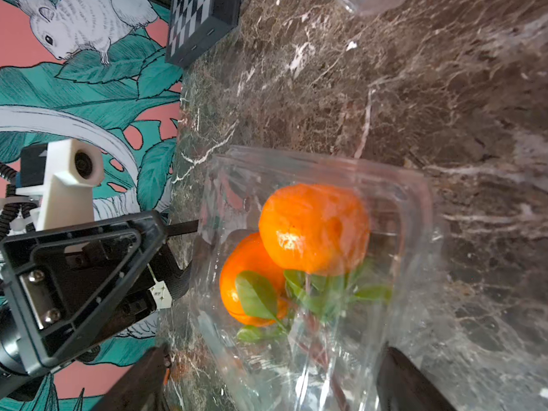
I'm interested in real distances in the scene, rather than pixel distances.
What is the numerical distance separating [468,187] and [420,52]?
79mm

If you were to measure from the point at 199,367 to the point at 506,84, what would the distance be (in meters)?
0.415

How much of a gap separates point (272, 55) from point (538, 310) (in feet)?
0.911

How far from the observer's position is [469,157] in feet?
0.448

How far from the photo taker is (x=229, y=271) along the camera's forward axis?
0.186 m

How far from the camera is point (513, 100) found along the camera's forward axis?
12.4cm

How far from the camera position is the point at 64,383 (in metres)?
0.544

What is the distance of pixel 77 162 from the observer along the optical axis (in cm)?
20.2

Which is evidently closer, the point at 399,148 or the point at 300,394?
the point at 399,148

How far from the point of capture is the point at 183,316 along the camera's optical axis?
1.482 ft

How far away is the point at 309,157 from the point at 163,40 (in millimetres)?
553

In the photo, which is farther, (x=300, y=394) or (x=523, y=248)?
(x=300, y=394)

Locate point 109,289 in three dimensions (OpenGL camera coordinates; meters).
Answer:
(-0.086, -0.041, -0.146)

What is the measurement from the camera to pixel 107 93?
0.552 meters

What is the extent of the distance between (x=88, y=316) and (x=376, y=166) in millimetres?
180

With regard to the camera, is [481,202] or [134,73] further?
[134,73]

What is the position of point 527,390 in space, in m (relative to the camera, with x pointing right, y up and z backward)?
(0.100, -0.068, -0.114)

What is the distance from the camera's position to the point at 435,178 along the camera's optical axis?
149 millimetres

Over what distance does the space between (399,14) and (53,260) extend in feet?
0.785

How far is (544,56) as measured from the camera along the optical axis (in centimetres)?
11.7

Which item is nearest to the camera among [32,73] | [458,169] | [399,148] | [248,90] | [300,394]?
[458,169]

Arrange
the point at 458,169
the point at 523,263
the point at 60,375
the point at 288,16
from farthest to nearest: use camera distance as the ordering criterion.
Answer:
the point at 60,375, the point at 288,16, the point at 458,169, the point at 523,263

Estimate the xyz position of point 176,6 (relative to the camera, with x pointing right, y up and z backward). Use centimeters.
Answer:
(-17.7, 33.9, -50.2)
